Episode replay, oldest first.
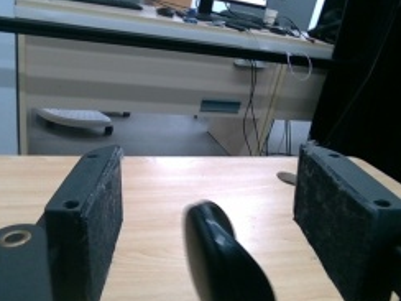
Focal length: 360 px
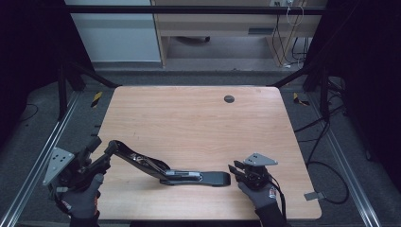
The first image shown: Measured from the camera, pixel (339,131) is 1606 millimeters away.
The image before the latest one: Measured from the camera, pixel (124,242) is 415 millimeters away.
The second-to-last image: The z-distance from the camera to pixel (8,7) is 1191 millimeters.
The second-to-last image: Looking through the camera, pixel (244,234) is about 481 millimeters away.
